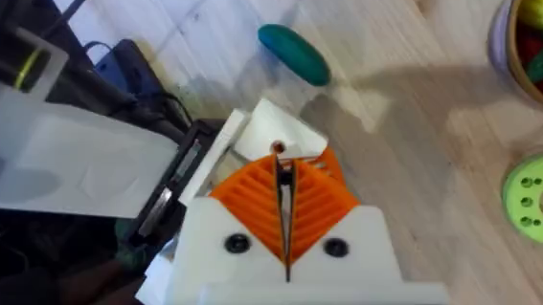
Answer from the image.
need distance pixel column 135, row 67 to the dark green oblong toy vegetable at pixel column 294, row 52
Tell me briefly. I get 21.2 centimetres.
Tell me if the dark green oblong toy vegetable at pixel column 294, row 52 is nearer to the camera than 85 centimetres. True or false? true
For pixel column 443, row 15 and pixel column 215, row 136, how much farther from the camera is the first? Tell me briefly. 11.3 centimetres, approximately.
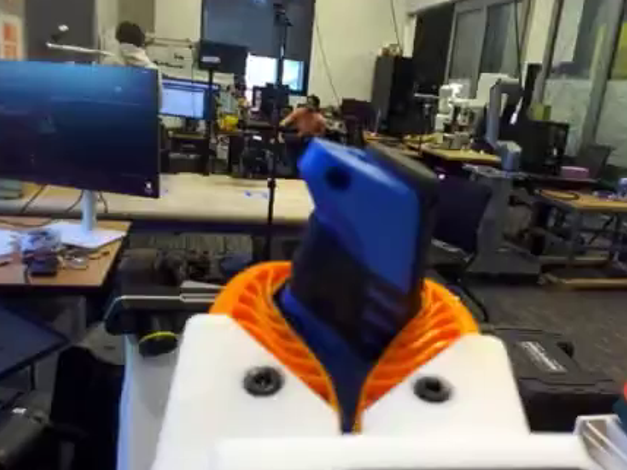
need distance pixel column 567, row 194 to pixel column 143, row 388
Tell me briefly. I get 418.6 centimetres.
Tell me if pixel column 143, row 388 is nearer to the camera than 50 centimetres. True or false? true
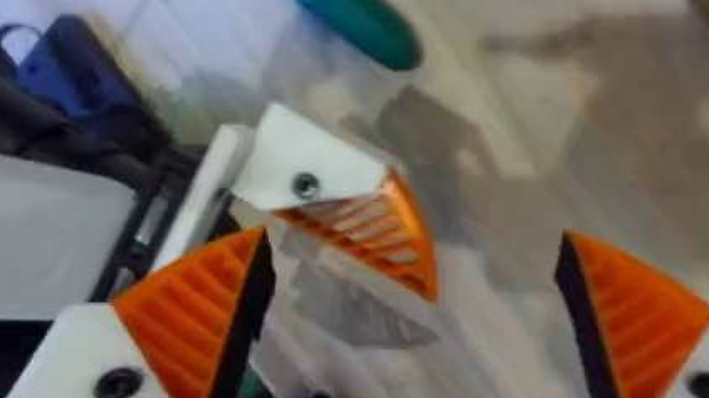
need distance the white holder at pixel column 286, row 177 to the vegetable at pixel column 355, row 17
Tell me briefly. I get 15.8 centimetres.
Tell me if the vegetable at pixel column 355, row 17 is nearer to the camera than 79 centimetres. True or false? true
